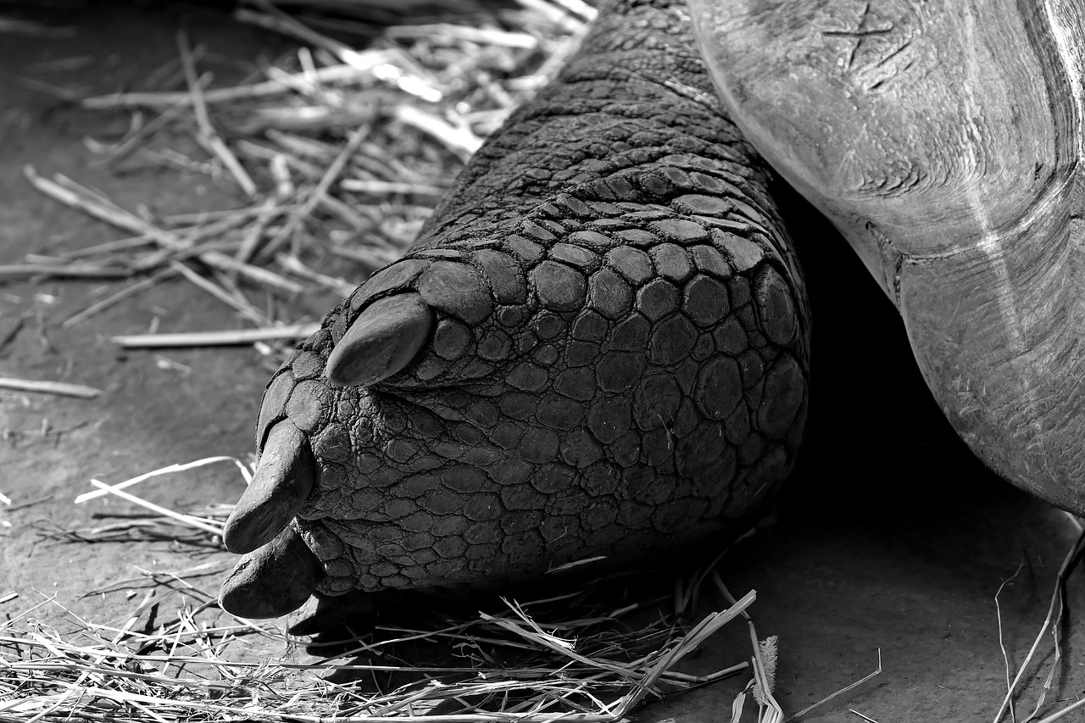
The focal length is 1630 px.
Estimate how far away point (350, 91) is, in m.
0.866
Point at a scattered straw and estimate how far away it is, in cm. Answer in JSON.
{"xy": [214, 336], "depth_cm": 63.1}
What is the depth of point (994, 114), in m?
0.430
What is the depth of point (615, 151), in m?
0.480
